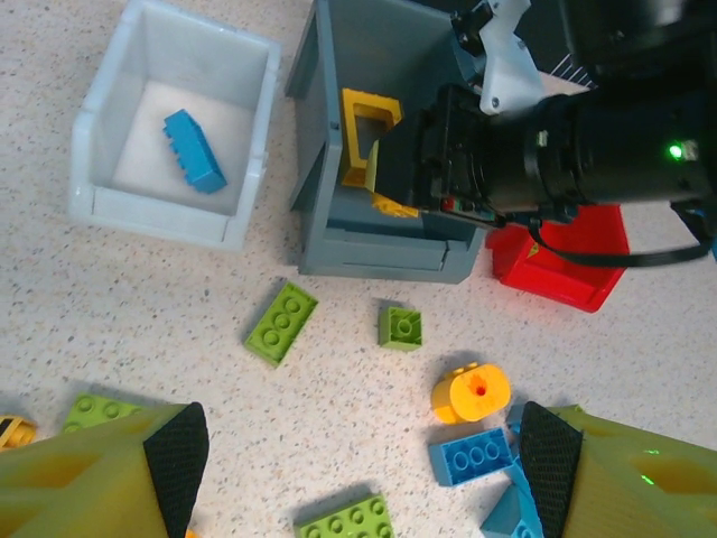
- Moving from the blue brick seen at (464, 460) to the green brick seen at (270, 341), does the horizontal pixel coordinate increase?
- No.
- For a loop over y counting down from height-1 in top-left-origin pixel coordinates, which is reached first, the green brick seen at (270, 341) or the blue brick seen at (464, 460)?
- The blue brick.
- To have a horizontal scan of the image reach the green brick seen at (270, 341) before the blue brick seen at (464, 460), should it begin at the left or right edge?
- Left.
